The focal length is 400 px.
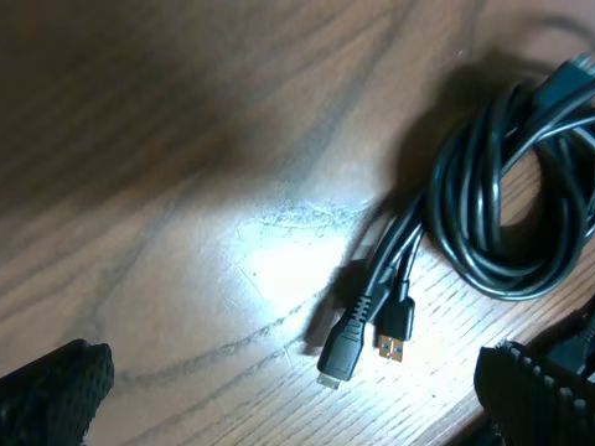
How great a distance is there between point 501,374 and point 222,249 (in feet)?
0.38

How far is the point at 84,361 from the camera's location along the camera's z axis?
87mm

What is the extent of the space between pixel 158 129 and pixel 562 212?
0.18 metres

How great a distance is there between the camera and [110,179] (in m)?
0.15

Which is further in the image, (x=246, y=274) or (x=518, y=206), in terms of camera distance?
(x=518, y=206)

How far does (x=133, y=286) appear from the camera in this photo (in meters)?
0.17

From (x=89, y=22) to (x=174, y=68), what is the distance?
31mm

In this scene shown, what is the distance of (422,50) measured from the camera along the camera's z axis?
171mm

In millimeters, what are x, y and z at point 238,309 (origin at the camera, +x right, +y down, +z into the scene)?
(-26, 38, 179)

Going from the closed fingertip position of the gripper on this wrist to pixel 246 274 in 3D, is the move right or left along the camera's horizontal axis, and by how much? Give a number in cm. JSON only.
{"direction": "left", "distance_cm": 2.1}

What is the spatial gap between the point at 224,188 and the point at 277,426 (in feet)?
0.40

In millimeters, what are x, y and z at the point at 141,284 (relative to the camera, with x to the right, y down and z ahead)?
(-65, 26, 167)

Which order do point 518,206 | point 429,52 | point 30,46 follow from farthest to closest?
point 518,206 → point 429,52 → point 30,46

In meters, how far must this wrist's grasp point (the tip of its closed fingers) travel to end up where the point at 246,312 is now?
0.09

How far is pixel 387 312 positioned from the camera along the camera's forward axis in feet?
0.62

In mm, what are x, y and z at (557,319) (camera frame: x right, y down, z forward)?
(146, 54, 225)

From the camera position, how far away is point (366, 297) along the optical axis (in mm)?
175

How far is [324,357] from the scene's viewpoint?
0.581 feet

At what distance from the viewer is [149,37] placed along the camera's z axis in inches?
5.75

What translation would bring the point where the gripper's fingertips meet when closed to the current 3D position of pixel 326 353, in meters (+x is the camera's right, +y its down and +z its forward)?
(0.014, 0.024, 0.082)

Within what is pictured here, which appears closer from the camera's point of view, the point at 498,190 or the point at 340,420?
the point at 498,190

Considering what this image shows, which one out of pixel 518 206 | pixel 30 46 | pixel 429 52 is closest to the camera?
pixel 30 46

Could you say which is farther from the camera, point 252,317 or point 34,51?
point 252,317

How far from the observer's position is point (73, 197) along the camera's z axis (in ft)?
0.50

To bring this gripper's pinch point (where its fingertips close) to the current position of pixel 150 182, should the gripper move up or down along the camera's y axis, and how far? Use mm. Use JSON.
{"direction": "up", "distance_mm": 50}

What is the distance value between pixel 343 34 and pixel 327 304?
0.386ft

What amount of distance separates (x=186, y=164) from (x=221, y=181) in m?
0.01
